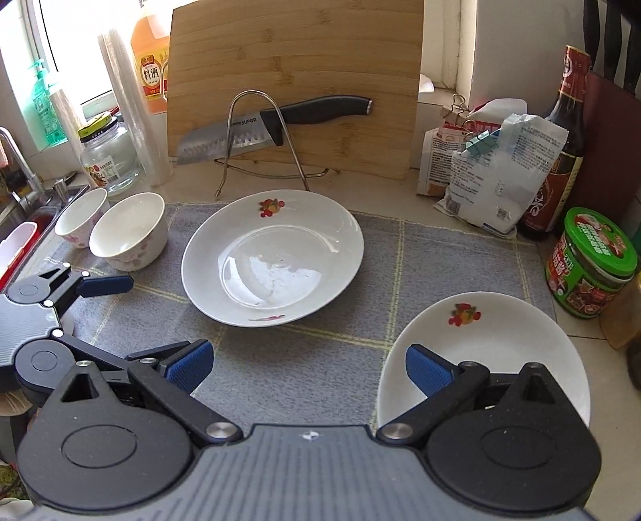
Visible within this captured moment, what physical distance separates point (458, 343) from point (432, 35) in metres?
0.437

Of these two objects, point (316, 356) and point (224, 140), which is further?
point (224, 140)

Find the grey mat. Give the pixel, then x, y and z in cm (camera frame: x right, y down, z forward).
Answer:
(313, 361), at (0.2, 7.2, 24.0)

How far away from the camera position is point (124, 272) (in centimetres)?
32.5

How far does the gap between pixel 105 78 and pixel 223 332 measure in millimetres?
808

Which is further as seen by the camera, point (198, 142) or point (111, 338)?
point (198, 142)

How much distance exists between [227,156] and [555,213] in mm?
423

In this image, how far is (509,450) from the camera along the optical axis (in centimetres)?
4.1

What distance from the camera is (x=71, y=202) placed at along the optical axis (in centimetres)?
48.5

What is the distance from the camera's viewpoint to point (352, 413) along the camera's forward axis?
0.208m

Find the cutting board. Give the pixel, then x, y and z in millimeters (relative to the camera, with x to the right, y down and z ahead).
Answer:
[297, 80], at (-15, -222, 290)

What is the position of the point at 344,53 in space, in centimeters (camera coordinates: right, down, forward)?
(3.7, -23.9, 25.6)

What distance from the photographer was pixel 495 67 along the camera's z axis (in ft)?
0.823

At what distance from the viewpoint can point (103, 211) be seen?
362 millimetres

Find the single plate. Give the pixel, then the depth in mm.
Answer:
(273, 257), 312 mm

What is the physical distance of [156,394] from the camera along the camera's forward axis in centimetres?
6.8

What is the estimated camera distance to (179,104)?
1.166ft

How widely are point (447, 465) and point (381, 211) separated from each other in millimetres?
334

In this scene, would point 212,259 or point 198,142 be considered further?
point 198,142

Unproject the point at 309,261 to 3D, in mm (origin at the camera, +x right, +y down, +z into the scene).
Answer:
(0, -13, 302)
